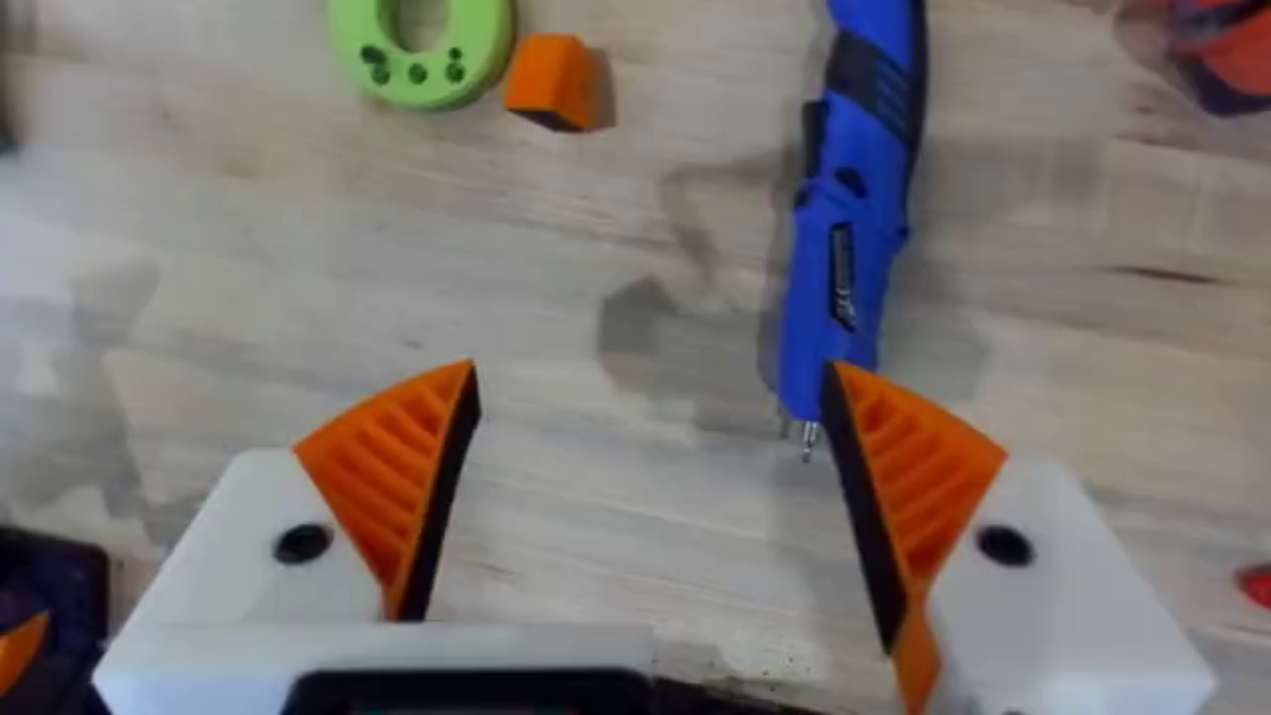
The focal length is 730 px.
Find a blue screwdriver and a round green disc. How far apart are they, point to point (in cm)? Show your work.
Blue screwdriver: at (862, 122), depth ≈ 32.2 cm
Round green disc: at (439, 78), depth ≈ 35.3 cm
Gap across the image ≈ 19.9 cm
Depth gap = 35.3 - 32.2 = 3.1 cm
Distance = √(gap across the image² + depth gap²) = √(19.9² + 3.1²) = 20.1 cm
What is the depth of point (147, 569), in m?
0.45
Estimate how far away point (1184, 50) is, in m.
0.32
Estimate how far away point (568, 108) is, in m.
0.31
